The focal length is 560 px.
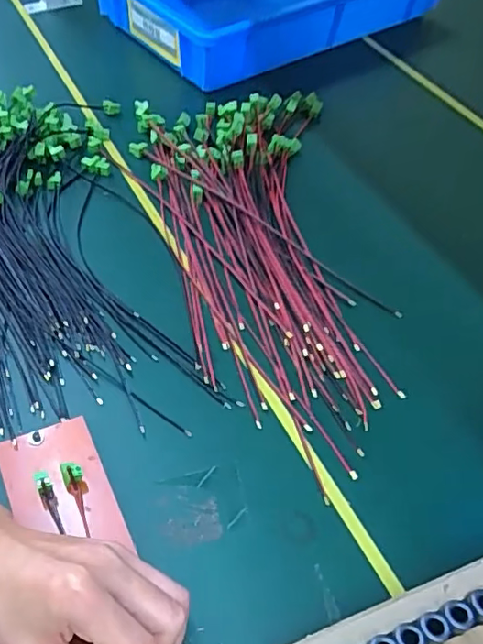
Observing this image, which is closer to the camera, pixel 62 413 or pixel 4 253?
pixel 62 413

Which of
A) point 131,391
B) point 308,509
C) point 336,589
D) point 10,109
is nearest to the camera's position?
point 336,589

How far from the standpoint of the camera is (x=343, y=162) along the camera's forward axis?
69.6 cm

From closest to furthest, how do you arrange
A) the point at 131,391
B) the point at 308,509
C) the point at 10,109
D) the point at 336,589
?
the point at 336,589
the point at 308,509
the point at 131,391
the point at 10,109

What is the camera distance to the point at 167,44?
2.616 feet

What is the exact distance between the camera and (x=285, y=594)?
35.4 cm

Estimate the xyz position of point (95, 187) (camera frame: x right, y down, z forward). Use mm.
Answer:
(-163, -144, 625)

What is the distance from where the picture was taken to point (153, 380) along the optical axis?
468 mm

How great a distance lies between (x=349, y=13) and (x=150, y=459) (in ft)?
2.34

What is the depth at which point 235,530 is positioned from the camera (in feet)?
1.25

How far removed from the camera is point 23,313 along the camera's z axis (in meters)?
0.49

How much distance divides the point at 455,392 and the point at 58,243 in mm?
392

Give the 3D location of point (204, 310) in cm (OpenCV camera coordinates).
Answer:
(-3.6, -0.8, 52.1)

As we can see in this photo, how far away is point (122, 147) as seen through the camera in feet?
2.25

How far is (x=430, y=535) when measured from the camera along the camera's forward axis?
399 millimetres

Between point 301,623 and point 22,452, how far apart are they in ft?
0.76

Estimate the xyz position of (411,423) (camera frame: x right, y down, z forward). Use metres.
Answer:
(0.133, 0.085, 0.462)

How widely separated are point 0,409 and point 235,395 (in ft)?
0.63

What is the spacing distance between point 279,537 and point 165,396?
147 millimetres

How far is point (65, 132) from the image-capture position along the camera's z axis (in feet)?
2.18

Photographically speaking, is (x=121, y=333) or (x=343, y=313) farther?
(x=343, y=313)

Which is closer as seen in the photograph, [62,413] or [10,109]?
[62,413]

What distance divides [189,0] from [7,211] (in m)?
0.61
